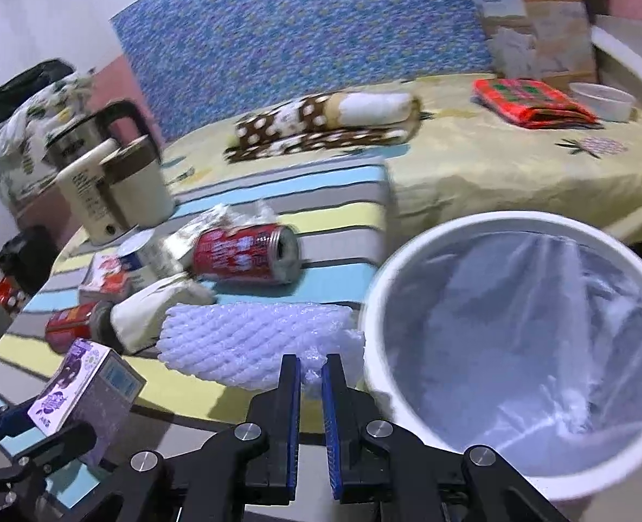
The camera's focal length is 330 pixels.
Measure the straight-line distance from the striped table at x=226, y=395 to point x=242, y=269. 10.0 centimeters
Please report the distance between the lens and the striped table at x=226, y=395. 19.9 centimeters
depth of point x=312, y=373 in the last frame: 12.6 centimeters
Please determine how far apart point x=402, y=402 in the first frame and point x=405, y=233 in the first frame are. 44.9 centimeters
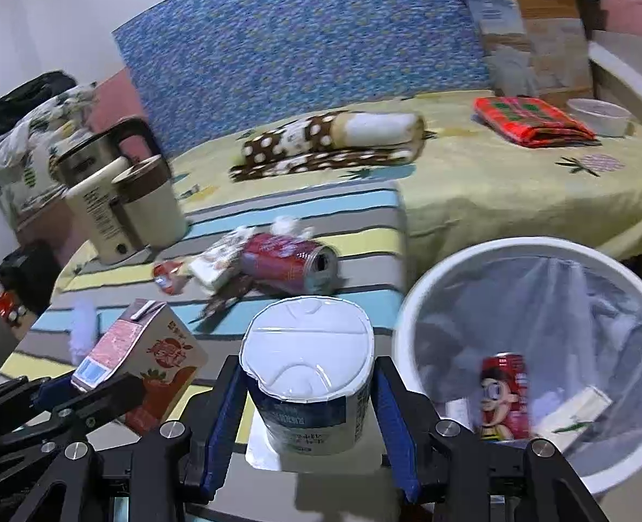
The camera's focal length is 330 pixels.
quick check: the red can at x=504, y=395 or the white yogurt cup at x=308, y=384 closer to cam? the white yogurt cup
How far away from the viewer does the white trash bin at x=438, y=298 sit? 27.6 centimeters
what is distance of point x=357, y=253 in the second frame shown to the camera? 34.1 centimeters
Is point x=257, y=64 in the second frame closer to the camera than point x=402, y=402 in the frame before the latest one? no
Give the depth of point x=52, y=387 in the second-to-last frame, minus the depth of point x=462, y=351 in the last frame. -15.7 centimeters
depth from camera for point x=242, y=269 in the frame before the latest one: 25.8 centimeters
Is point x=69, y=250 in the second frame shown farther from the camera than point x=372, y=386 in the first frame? yes
